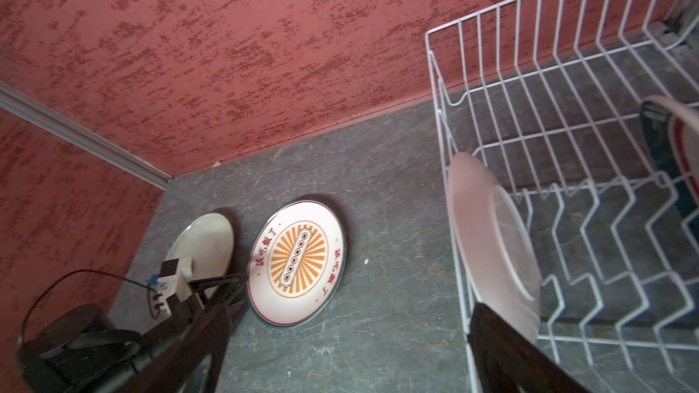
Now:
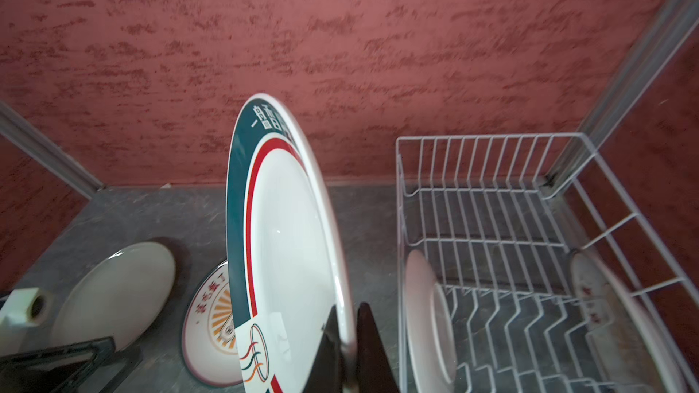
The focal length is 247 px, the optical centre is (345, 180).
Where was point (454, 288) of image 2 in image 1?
[527, 193]
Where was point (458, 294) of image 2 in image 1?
[533, 199]
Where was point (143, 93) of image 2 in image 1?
[160, 73]
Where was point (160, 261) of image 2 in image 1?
[220, 228]
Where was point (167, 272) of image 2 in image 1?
[227, 236]
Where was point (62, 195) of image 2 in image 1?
[144, 191]
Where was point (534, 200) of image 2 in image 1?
[647, 56]
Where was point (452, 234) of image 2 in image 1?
[519, 133]
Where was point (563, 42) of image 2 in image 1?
out of view
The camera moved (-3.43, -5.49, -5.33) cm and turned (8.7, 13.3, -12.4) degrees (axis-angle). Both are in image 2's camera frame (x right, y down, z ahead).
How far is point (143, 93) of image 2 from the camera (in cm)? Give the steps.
In image 1: (160, 73)
Lens distortion: small
Without the rotation = (160, 73) rotated by (-8.7, -13.3, 12.4) degrees = (100, 49)
Disparity in y = 49 - 93 = -44 px
Pixels from centre = 49 - 180 = -131 px
Depth = (focal length * move down - pixels from centre * move ahead) / disparity = (247 * (-5.49) - (-131) * (-5.33)) / (-44) = (-1356.03 - 698.23) / (-44) = -2054.26 / (-44) = 46.7 cm
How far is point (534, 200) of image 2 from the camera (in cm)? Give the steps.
In image 1: (647, 56)
Lens distortion: small, but non-square pixels can throw off triangulation
Depth ≈ 48.7 cm
